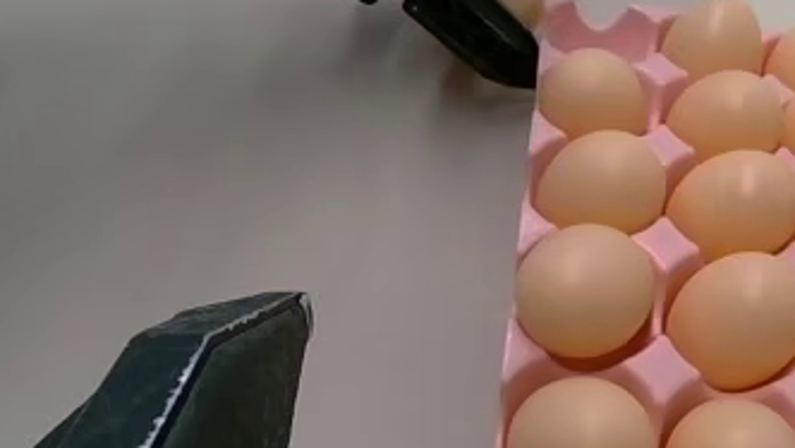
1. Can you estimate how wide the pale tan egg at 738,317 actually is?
about 43 mm
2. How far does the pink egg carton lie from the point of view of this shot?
about 284 mm
